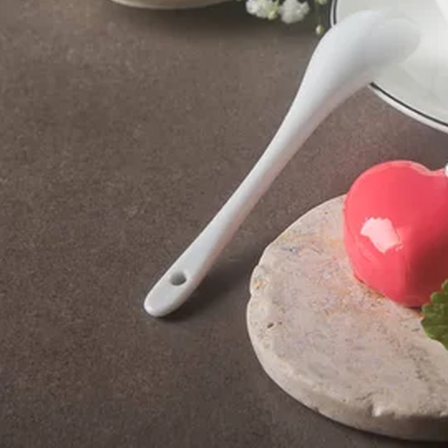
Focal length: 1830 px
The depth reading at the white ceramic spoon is 0.545 m.
